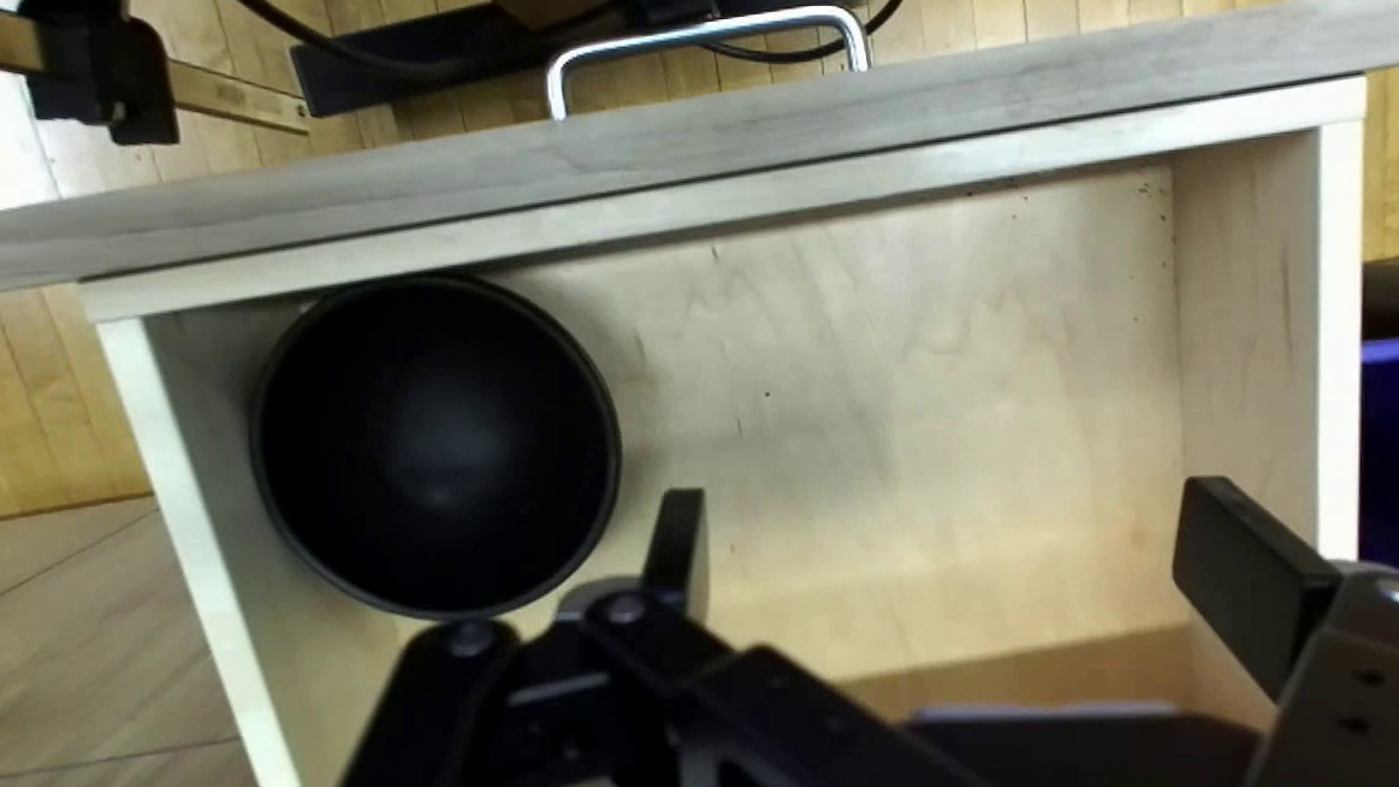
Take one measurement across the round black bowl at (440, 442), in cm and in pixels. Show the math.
True size: about 12.1 cm
Opposite edges: (252, 458), (617, 436)
Size in the image = sqrt((617 - 252)^2 + (458 - 436)^2) = 366 px
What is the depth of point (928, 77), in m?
0.225
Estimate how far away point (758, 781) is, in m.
0.086
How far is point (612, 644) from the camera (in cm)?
10.6
